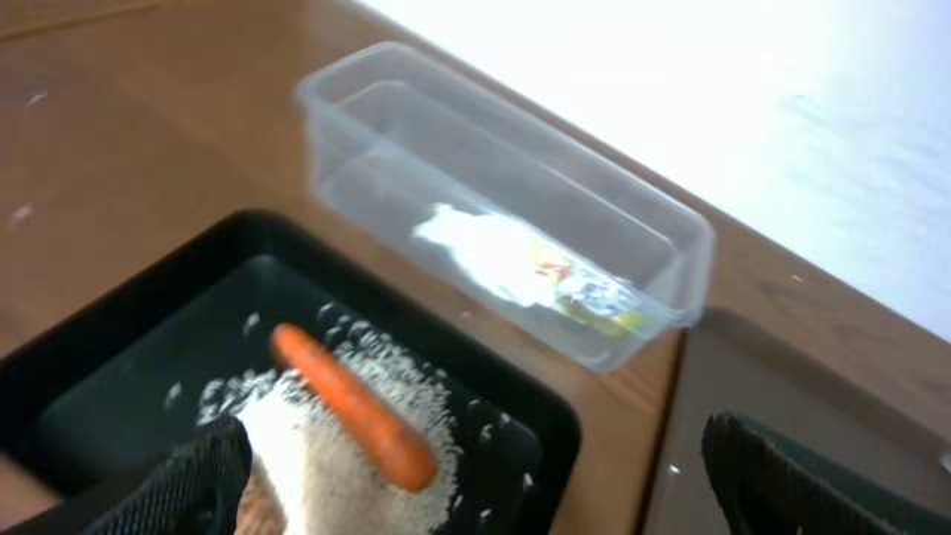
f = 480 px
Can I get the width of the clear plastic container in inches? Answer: 6.0 in.
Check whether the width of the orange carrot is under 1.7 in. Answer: Yes.
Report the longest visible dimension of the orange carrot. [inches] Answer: 5.2 in.
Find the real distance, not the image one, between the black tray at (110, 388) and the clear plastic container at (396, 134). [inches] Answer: 11.8 in.
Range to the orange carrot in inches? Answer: 10.4 in.
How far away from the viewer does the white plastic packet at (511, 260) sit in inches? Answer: 13.3 in.
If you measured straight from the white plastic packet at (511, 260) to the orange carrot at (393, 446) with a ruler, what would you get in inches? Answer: 5.7 in.
